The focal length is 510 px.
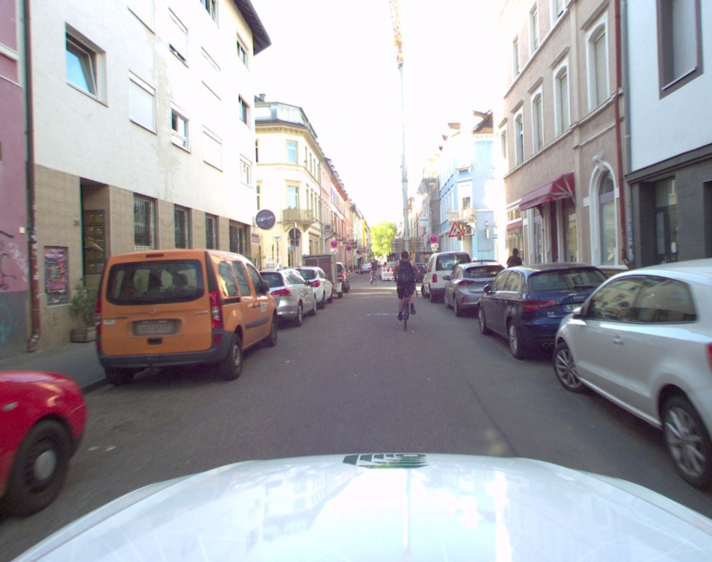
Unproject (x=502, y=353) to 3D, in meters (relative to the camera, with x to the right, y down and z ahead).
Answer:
(2.44, 1.18, 8.30)

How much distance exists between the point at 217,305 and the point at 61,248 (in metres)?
5.28

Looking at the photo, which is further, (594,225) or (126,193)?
(594,225)

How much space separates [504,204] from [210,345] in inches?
765

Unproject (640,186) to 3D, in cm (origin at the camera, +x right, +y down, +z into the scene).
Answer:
(630, -207, 1084)

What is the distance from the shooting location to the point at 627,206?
445 inches

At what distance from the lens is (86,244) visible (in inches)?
463

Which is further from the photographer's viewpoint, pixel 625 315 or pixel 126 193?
pixel 126 193

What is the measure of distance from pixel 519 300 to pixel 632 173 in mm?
5481

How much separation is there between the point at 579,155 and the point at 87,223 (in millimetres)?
12900

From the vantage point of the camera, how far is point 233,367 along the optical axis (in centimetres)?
693

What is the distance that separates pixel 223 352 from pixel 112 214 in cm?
697

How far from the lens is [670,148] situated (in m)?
9.59

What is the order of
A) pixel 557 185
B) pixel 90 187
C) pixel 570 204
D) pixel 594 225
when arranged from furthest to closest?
1. pixel 570 204
2. pixel 557 185
3. pixel 594 225
4. pixel 90 187

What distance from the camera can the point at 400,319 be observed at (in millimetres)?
13570

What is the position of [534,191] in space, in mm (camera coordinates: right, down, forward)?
(5853, -2899, 16152)

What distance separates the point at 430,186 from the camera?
49676 millimetres

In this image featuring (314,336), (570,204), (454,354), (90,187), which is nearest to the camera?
(454,354)

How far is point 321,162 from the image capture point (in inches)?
1998

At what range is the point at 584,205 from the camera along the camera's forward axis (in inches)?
550

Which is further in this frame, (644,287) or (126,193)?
(126,193)

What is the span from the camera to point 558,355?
6038 mm

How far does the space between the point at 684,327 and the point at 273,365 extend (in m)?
5.86
